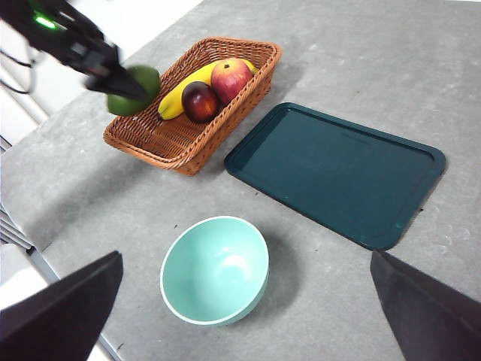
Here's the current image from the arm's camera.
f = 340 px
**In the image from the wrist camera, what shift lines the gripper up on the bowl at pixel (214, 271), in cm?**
3.9 cm left; 17.6 cm down.

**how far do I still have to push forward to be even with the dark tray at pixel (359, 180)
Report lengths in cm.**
29.8 cm.

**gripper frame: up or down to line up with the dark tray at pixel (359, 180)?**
Down.

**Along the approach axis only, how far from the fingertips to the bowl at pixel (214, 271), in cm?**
23.3 cm.

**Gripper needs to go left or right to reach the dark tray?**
Right.

